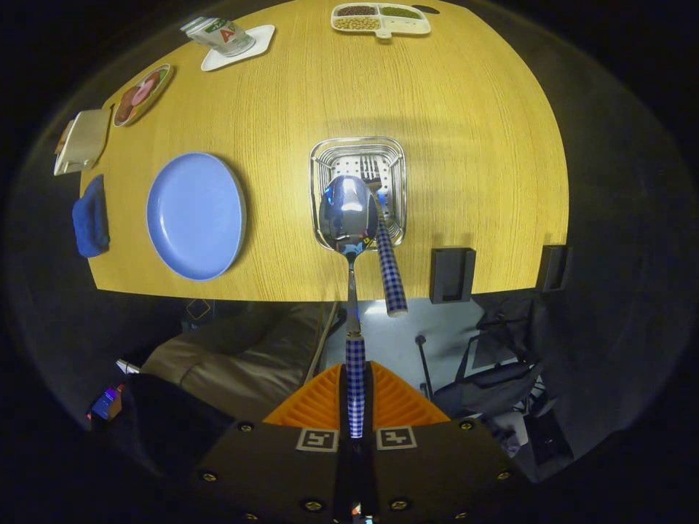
- Compared with the plate @ 196,215, is the fork @ 389,266 closer to the camera? (yes/no)
- yes
- How far is the fork @ 389,266 located from the plate @ 196,215 (mm)? Reply in plain English.
- That's roughly 308 millimetres.
- What's the camera depth reading for the spot at pixel 459,369 (mm)? Reply in plain English.
- 967 millimetres or so.
- How far away does the spot at pixel 527,319 sit from the point where this was shot (mm)? Reply in plain English.
- I'd estimate 1096 millimetres.
- From the camera, how far is the spot at pixel 496,377 (mm)? Reply in plain English.
- Close to 708 millimetres.
- Seen from the camera, which is farther off, the spot at pixel 551,188 or the spot at pixel 497,374? Reply in plain English.
- Probably the spot at pixel 497,374.
- Estimate, in the real 3D scene, the distance from the spot at pixel 234,226 to the spot at pixel 432,278. In mm, please. Reply in plain English.
- They're about 279 millimetres apart.
